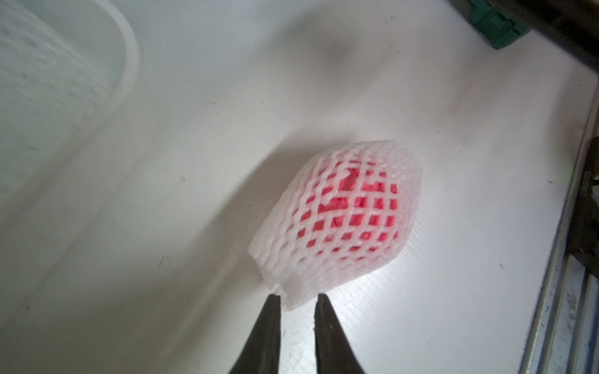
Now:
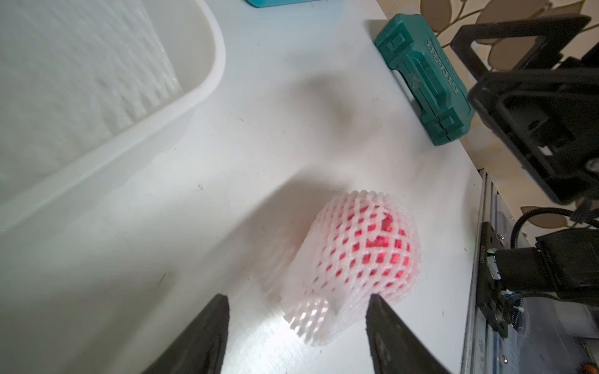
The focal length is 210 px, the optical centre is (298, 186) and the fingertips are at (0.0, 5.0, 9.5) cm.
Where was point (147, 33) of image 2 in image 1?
[53, 46]
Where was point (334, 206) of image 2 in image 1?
[301, 172]
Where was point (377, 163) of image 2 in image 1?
[395, 100]
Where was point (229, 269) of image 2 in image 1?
[220, 246]
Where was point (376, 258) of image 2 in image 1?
[331, 223]
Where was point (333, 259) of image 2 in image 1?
[281, 232]
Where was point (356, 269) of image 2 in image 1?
[306, 239]
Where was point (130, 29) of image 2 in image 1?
[32, 47]
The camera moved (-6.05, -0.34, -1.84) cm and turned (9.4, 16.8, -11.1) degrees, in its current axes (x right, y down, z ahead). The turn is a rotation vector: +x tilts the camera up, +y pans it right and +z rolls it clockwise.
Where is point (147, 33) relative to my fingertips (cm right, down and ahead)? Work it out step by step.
Same point in image 1: (53, 46)
Lens distortion: small
Corrected for the turn = (53, 46) rotated by (-9.4, -16.8, 11.1) degrees = (-60, -26)
Shift in x = -60 − 147 = -207 px
Pixels from centre = -60 − 298 = -358 px
Depth = (focal length × move right − pixels from centre × move ahead) / shift = (210 × (-6.05) − (-358) × (-1.84)) / (-207) = (-1270.5 − 658.72) / (-207) = -1929.22 / (-207) = 9.3 cm
Right of the camera ≈ -6.7 cm
Down from the camera ≈ -6.4 cm
Offset = (right, down, depth) − fingertips = (-6.7, -6.4, 9.3) − (0.0, 5.0, 9.5) = (-6.7, -11.4, -0.2) cm
Between the fingers? no
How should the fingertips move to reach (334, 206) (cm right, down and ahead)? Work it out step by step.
Same point in image 1: (301, 172)
Lens distortion: small
Corrected for the turn = (301, 172) rotated by (-9.4, -16.8, 11.1) degrees = (237, 201)
Shift in x = 237 − 334 = -97 px
Pixels from centre = 237 − 298 = -61 px
Depth = (focal length × move right − pixels from centre × move ahead) / shift = (210 × (-6.05) − (-61) × (-1.84)) / (-97) = (-1270.5 − 112.24) / (-97) = -1382.74 / (-97) = 14.3 cm
Right of the camera = (x − centre x) × depth / focal length = (334 − 298) × 14.3 / 210 = 2.5 cm
Down from the camera = (y − centre y) × depth / focal length = (206 − 186) × 14.3 / 210 = 1.4 cm
Offset = (right, down, depth) − fingertips = (2.5, 1.4, 14.3) − (0.0, 5.0, 9.5) = (2.5, -3.6, 4.8) cm
Between the fingers? no
